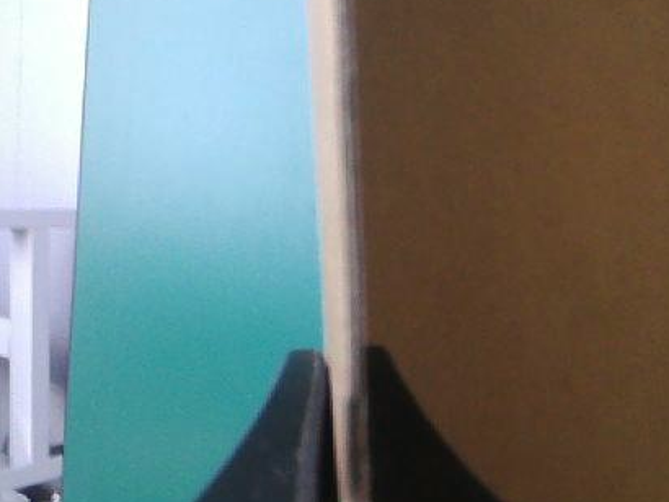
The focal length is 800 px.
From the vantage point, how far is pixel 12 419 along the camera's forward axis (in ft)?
6.523

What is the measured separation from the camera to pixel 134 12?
1.649 ft

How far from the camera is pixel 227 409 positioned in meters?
0.453

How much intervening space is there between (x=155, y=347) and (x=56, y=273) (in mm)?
1706

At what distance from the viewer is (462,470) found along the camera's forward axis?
8.5 centimetres

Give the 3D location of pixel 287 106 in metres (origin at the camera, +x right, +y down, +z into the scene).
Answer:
(-0.024, -0.075, 0.416)

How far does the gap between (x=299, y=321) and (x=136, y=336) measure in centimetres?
14.5

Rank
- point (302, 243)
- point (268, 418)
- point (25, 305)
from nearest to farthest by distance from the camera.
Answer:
point (268, 418) → point (302, 243) → point (25, 305)

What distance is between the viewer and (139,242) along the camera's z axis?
50.5 cm

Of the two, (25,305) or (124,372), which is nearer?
(124,372)

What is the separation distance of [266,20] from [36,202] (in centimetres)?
189.7

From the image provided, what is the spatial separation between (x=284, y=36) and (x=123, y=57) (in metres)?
0.148

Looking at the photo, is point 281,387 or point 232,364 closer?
point 281,387

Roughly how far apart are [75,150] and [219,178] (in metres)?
1.689

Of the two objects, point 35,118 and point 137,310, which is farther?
point 35,118

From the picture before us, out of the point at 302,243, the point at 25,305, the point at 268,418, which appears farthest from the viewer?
the point at 25,305

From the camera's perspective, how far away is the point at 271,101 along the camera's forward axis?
16.62 inches

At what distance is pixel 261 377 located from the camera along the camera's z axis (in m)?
0.434

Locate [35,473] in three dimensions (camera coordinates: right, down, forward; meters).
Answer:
(-0.696, 0.516, 1.928)

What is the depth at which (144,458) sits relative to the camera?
1.662 feet

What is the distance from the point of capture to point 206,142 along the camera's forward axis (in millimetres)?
459

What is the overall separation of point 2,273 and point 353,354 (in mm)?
2320

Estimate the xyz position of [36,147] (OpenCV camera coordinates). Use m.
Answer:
(-0.802, -0.280, 2.165)
